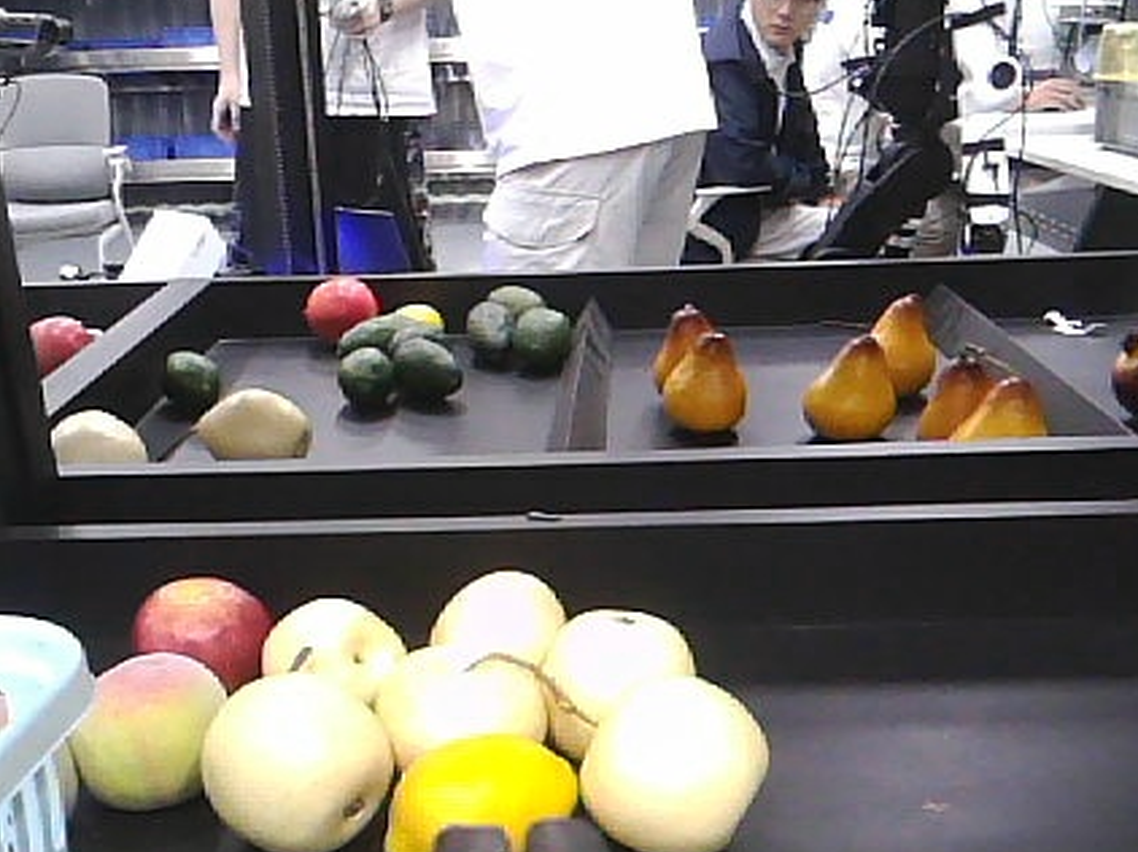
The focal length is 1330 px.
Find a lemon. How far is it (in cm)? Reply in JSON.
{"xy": [478, 791], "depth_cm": 57.0}
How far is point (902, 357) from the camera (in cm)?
123.3
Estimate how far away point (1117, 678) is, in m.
0.755
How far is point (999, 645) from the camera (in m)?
0.796
